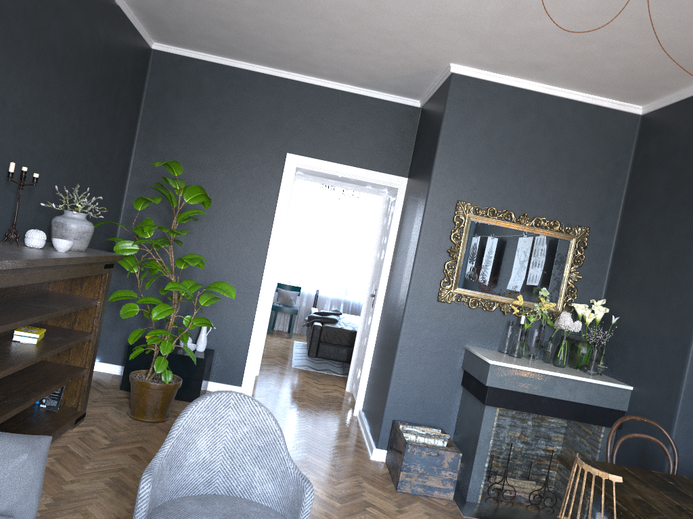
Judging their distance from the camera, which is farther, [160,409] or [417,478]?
[160,409]

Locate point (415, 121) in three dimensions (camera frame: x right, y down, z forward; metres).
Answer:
(0.64, -1.38, 5.59)

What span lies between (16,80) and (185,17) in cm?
171

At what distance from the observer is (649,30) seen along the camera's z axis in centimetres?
329

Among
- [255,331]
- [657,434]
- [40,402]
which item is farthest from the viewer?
[255,331]

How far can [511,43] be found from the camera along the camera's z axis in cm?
384

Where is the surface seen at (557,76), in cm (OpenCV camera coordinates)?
(150, -137, 426)

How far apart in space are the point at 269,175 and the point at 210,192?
563 mm

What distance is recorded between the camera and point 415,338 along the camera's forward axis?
4506 millimetres

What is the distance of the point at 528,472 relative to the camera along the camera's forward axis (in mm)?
4565

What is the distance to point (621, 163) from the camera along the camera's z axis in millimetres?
4572

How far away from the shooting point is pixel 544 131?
4520mm

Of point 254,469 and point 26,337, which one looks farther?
point 26,337

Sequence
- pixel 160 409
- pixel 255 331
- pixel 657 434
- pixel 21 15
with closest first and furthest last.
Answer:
pixel 21 15 < pixel 657 434 < pixel 160 409 < pixel 255 331

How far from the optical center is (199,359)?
499 cm

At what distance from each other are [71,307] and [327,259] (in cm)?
669

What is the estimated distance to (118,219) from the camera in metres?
5.38

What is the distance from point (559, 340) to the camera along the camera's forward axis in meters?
4.59

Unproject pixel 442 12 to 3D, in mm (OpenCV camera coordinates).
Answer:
(572, -1535, 3584)

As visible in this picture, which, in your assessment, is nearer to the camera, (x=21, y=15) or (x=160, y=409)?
(x=21, y=15)

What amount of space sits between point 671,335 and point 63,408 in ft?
13.0

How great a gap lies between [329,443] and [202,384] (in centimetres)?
121

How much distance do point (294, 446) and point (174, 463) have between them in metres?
2.22
